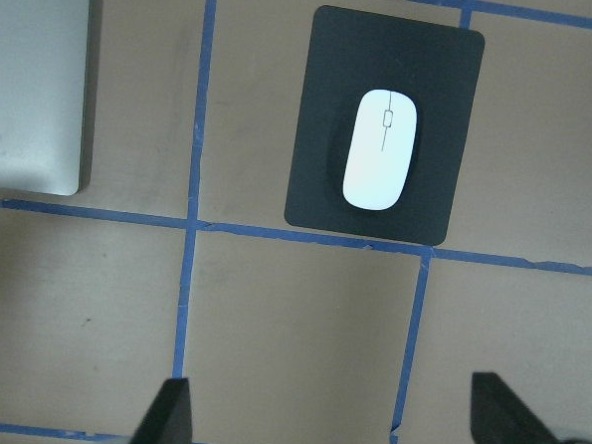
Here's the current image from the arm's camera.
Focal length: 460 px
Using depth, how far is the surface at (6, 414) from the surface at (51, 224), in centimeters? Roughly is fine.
21cm
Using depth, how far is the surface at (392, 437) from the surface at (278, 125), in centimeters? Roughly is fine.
35cm
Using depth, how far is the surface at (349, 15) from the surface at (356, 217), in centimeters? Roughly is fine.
19cm
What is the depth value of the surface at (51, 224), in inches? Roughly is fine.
18in
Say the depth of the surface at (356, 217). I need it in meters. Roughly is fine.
0.46m
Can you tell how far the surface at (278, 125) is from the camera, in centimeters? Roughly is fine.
44cm
